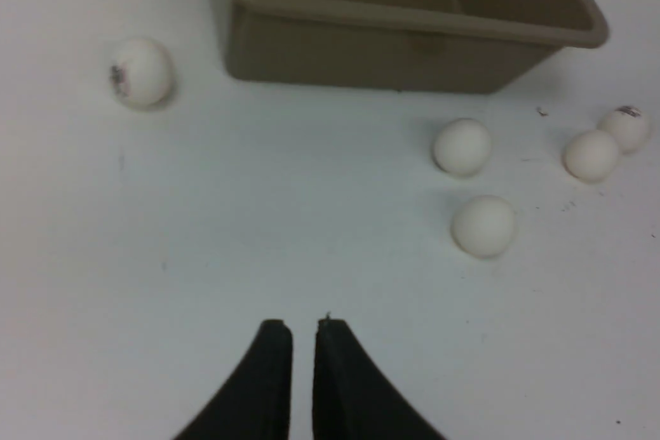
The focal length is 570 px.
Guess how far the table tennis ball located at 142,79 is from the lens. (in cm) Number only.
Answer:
36.0
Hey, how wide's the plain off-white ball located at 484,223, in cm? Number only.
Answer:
4.1
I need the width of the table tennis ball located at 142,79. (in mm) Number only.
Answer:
40
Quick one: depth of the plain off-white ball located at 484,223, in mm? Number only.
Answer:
390
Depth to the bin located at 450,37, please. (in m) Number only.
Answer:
0.376
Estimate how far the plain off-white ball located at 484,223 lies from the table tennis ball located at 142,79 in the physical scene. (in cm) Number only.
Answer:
24.4
